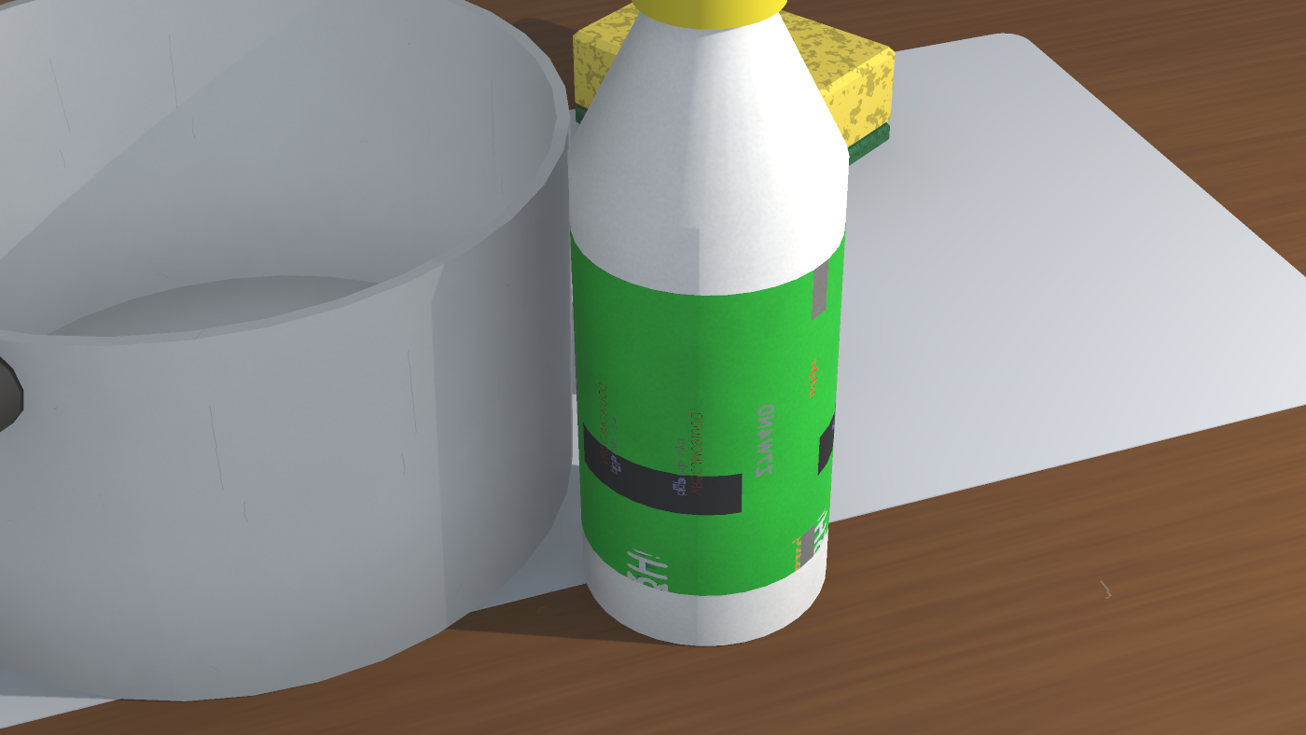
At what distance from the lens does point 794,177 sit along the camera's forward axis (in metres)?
0.38

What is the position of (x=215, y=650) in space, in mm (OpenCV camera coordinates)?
(-92, 60, 414)

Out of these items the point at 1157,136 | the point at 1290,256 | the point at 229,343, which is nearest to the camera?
the point at 229,343

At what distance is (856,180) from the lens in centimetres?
59.9

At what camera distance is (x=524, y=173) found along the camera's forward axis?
1.589ft

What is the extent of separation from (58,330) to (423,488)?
16.6 cm

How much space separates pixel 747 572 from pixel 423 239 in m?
0.16

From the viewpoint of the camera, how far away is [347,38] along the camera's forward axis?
50.7 centimetres

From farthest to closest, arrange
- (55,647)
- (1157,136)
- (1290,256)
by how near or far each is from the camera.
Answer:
1. (1157,136)
2. (1290,256)
3. (55,647)

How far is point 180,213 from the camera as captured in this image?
0.54 metres

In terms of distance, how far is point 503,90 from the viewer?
1.578 feet

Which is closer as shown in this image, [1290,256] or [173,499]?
[173,499]

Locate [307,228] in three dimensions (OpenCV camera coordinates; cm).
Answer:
(-9.5, -3.8, 54.2)

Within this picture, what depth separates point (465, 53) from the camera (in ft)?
1.60

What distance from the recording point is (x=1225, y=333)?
0.53m

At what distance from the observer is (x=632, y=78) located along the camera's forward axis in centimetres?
37.4

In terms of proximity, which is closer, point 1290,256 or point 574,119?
point 1290,256

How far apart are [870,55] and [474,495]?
0.23 m

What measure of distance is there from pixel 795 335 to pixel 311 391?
0.10m

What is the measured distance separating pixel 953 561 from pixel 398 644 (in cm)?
12.9

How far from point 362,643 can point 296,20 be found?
17.3 cm

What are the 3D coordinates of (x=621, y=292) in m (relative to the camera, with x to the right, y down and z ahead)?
(-0.006, -0.015, 0.387)
